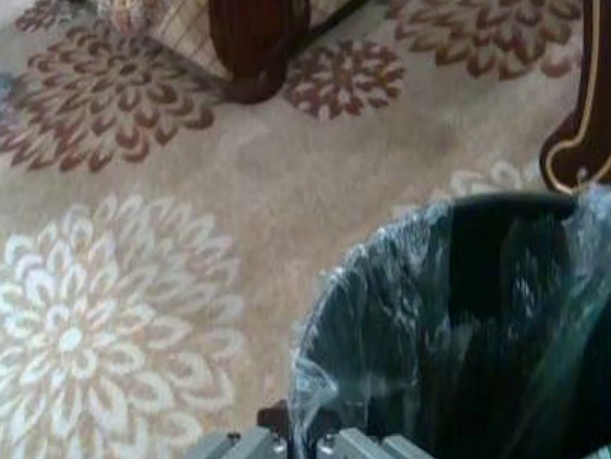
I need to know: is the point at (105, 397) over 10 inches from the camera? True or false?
true
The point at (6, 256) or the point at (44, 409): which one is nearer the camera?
point at (44, 409)
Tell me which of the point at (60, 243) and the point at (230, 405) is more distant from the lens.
point at (60, 243)
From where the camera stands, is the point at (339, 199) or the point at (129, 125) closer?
point at (339, 199)
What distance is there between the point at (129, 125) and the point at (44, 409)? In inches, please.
19.7
